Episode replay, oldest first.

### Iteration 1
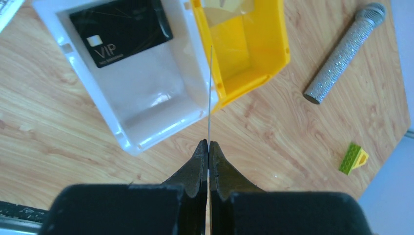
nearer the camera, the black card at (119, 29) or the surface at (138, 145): the black card at (119, 29)

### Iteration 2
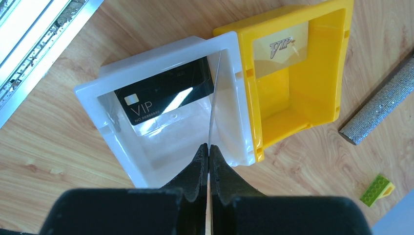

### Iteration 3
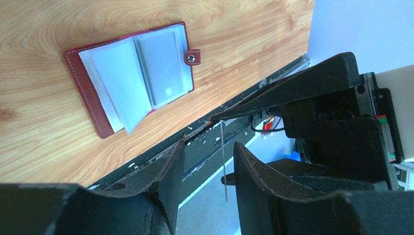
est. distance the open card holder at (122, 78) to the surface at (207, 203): 0.368 metres
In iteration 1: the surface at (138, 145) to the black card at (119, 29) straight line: 0.131 metres
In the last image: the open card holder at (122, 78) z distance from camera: 0.234 metres
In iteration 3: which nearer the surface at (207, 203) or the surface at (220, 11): the surface at (220, 11)
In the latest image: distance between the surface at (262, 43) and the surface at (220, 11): 0.165 metres
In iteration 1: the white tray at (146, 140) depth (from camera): 0.265 metres
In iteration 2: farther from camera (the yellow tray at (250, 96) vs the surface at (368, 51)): the surface at (368, 51)
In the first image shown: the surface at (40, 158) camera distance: 0.253 metres
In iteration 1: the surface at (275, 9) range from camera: 0.258 metres
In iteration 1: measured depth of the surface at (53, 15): 0.156 metres
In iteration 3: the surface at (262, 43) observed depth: 0.473 metres
